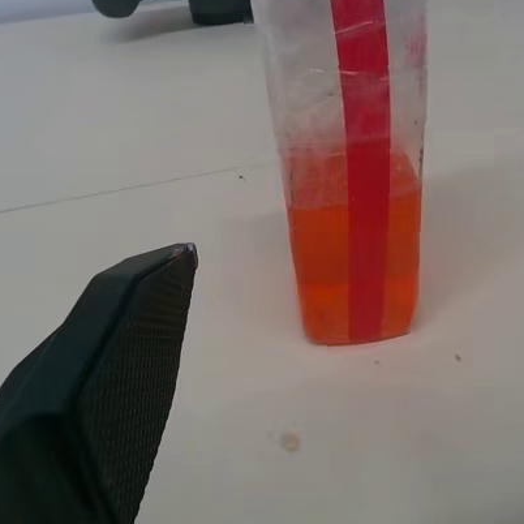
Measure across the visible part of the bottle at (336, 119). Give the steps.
Actual span ≈ 4.3 cm
Edges: (273, 122), (425, 116)
Span in pixels = √((425 − 273)² + (122 − 116)²) = 152 px
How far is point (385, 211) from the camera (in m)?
0.160
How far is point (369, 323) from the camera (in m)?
0.180
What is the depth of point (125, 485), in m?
0.068
